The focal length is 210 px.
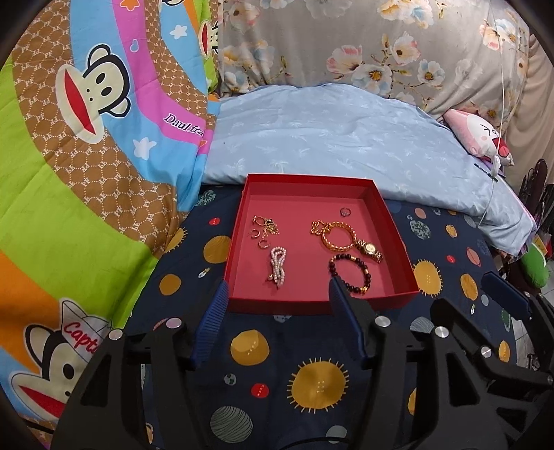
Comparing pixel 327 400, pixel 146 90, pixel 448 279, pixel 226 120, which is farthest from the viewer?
pixel 226 120

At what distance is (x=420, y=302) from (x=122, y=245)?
448mm

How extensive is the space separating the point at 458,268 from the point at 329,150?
1.288ft

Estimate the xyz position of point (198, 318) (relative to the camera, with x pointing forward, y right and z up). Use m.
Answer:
(0.077, -0.032, -0.038)

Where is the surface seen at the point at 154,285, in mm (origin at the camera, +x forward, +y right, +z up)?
(272, -185, -90)

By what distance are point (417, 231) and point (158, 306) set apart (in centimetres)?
46.1

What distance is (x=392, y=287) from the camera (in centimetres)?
27.2

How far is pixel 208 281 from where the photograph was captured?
0.281 meters

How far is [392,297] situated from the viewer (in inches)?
8.48

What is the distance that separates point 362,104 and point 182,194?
884 mm

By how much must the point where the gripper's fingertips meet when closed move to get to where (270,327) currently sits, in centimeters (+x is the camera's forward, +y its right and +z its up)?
(10.8, -0.8, -9.0)

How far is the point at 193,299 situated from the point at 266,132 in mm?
451

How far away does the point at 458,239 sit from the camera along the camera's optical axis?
1.107 ft

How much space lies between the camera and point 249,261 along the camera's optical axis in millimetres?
306

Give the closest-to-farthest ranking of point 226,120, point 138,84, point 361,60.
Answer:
point 138,84, point 226,120, point 361,60

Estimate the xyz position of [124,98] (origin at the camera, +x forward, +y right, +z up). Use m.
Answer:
(0.301, -0.322, 0.268)

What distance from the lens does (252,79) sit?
0.932 metres

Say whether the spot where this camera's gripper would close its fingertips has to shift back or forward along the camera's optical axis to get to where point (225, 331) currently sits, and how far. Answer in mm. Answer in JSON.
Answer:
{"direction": "forward", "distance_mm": 102}

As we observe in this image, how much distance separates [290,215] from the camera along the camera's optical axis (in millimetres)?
375

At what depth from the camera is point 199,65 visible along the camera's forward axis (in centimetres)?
53.0

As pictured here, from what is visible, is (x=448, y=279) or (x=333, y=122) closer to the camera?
(x=448, y=279)

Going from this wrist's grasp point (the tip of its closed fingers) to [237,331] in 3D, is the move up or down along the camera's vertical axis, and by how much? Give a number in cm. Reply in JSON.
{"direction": "down", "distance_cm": 9.5}

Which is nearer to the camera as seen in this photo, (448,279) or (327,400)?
(327,400)

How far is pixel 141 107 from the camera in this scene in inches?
14.50

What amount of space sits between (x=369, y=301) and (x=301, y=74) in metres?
1.082

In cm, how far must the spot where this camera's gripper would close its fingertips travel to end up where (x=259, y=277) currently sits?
16.4

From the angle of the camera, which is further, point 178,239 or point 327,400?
point 178,239
